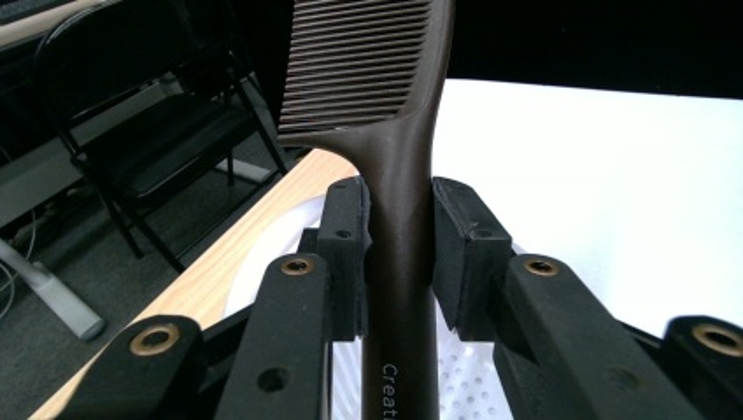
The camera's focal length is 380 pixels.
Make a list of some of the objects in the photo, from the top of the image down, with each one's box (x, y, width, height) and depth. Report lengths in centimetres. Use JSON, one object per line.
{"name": "black folding chair", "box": [35, 0, 252, 271], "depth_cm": 73.7}
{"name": "white perforated plate", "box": [224, 196, 288, 224], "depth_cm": 20.6}

